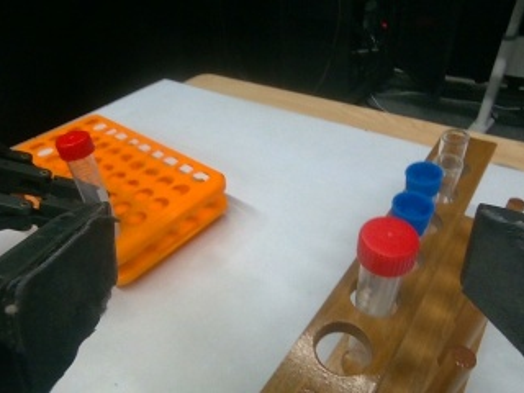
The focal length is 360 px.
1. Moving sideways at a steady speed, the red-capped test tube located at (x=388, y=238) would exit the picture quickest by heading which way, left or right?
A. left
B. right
B
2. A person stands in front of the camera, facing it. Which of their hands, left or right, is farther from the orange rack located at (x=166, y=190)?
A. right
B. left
B
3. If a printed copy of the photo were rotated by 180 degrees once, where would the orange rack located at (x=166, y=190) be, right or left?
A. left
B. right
B
